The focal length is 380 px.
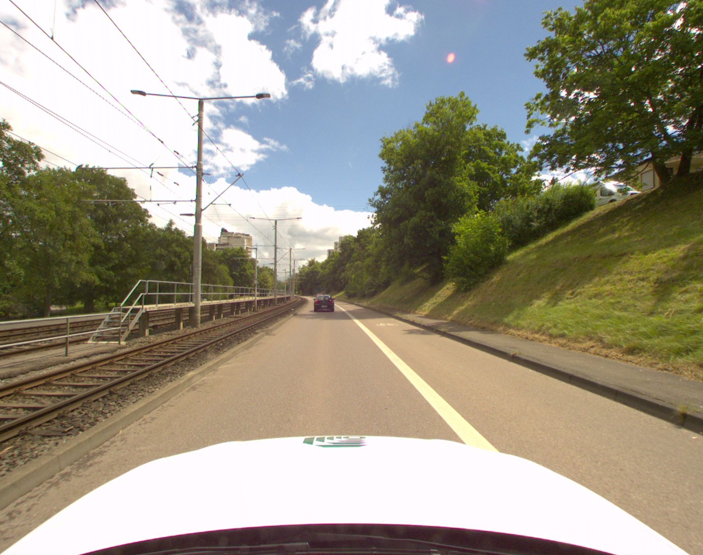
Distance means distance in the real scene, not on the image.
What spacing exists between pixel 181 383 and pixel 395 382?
350 centimetres

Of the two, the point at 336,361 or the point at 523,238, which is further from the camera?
the point at 523,238

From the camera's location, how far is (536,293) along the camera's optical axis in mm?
13924

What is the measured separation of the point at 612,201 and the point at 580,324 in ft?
67.7

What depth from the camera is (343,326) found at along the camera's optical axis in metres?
17.6

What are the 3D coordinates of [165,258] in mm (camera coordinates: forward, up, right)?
(41880, 2043, -20832)

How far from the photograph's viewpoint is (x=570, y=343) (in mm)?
9204

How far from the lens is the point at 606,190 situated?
28.7 meters

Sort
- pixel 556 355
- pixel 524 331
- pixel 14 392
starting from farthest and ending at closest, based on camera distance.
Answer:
pixel 524 331
pixel 556 355
pixel 14 392

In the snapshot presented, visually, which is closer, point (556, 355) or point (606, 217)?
point (556, 355)

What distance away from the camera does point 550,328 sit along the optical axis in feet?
34.6

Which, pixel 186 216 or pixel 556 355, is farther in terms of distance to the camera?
pixel 186 216

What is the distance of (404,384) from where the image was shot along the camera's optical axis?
253 inches

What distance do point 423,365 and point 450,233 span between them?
70.8 feet

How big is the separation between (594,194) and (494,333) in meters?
19.7

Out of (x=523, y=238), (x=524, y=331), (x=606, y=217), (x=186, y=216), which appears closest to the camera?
(x=524, y=331)

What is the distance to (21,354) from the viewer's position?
905 cm

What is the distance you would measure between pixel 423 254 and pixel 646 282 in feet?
73.2

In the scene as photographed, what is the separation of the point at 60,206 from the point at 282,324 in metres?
16.2

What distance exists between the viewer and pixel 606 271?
11777 mm

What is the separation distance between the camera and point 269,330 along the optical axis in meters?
15.2

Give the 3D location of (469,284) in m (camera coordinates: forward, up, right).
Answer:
(21.30, -0.42, 6.34)

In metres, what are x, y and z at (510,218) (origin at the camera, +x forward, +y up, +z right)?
(27.35, 3.96, 10.88)
